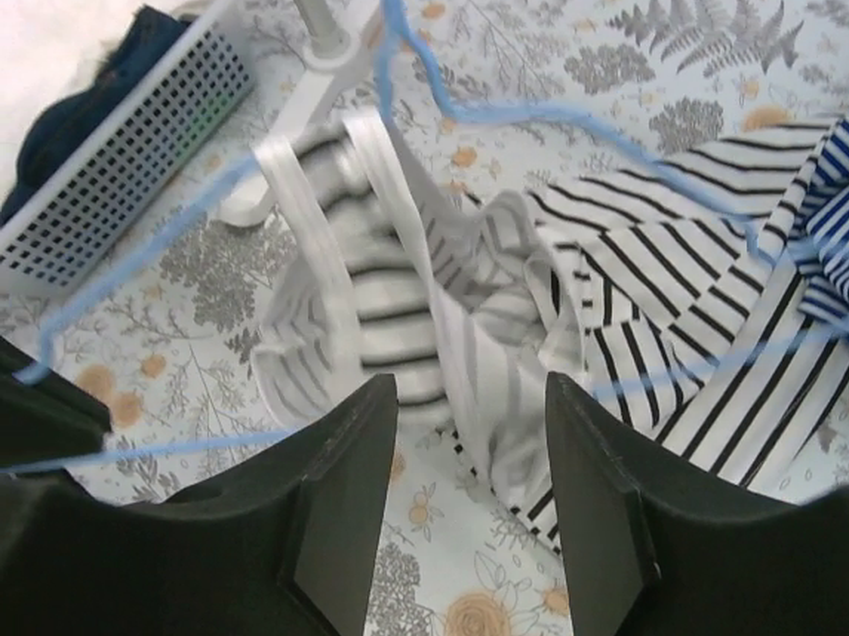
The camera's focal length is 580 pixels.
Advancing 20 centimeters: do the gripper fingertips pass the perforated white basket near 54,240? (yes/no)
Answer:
no
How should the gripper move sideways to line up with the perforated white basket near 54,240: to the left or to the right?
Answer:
left
